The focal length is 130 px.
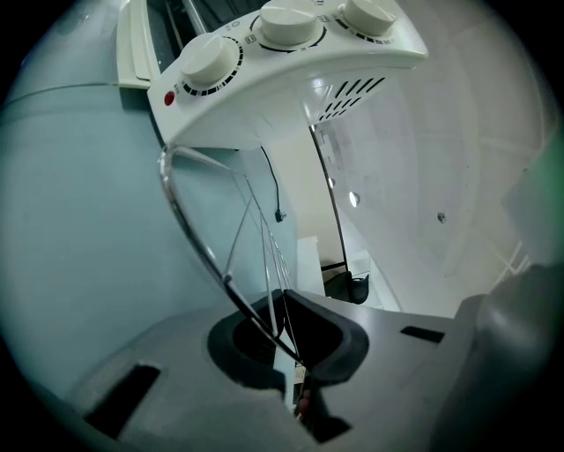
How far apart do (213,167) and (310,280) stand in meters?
0.44

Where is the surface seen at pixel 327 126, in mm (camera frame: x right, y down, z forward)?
(2062, -4366, 5009)

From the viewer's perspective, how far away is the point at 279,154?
2.077ft

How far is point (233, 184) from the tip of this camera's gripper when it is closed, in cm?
20.0

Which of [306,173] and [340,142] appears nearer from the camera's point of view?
[306,173]

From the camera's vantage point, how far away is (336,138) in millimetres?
4927

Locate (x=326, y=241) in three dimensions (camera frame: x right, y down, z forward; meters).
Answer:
(0.306, 0.116, 0.870)

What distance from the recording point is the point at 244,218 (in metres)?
0.24

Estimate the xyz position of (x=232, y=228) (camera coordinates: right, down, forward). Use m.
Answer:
(-0.074, 0.006, 0.195)

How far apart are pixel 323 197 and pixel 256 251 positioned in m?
0.59

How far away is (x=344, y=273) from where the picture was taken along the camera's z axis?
0.87 meters

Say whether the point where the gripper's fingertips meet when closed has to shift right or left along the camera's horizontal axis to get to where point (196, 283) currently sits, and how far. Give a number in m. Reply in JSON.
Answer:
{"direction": "left", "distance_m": 0.087}

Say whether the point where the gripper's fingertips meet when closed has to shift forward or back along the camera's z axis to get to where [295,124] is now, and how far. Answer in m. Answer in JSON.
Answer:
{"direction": "forward", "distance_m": 0.088}

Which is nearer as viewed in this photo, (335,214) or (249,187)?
(249,187)

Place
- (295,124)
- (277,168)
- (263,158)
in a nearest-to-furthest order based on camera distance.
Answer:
(295,124) → (263,158) → (277,168)

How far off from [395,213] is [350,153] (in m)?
2.83

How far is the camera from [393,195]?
3253 mm

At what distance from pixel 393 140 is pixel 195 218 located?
14.316 feet

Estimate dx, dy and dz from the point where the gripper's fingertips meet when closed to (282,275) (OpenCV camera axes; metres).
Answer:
(-0.005, 0.084, 0.230)

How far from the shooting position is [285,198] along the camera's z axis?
2.221 feet

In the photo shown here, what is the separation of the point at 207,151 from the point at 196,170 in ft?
0.17

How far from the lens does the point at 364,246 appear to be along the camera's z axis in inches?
150.29

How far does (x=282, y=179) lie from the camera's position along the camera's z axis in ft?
2.28

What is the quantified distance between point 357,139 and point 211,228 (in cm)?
547.5

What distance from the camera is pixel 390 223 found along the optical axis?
3.59 meters

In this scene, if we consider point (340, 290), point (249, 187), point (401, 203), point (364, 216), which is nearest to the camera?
point (249, 187)

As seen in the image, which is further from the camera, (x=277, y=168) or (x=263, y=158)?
(x=277, y=168)
